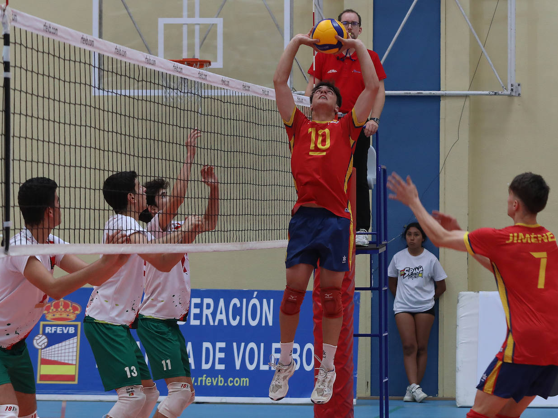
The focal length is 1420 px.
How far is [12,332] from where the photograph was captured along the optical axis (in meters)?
8.93

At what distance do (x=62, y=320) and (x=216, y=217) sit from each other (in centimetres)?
696

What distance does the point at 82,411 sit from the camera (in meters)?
17.1

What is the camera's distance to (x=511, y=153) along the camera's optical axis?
2045 centimetres

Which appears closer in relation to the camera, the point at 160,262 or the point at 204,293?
the point at 160,262

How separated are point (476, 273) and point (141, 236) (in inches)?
433

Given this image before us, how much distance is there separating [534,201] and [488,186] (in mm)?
11740

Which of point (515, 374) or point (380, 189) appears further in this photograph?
point (380, 189)

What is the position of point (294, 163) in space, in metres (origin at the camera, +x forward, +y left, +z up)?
(10.68, -0.12, 0.34)

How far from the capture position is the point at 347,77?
42.2ft

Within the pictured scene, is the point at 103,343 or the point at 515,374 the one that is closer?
the point at 515,374

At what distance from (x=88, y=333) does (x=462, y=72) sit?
10850mm

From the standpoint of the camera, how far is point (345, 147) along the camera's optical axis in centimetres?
1064

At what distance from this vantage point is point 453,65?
20.3m

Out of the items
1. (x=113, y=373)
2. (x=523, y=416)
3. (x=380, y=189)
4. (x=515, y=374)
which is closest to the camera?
(x=515, y=374)

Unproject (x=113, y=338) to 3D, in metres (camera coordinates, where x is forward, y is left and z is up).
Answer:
(10.52, 1.23, -0.96)

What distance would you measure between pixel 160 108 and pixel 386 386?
718cm

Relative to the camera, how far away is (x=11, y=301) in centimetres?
896

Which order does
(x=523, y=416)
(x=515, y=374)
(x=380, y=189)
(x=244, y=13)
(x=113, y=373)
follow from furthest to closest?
(x=244, y=13) → (x=523, y=416) → (x=380, y=189) → (x=113, y=373) → (x=515, y=374)

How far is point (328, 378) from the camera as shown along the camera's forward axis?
10.6 meters

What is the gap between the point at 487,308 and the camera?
18.0 meters

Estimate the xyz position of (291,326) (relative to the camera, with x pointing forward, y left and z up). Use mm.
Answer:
(10640, -95, -879)

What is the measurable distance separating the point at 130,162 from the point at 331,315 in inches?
344
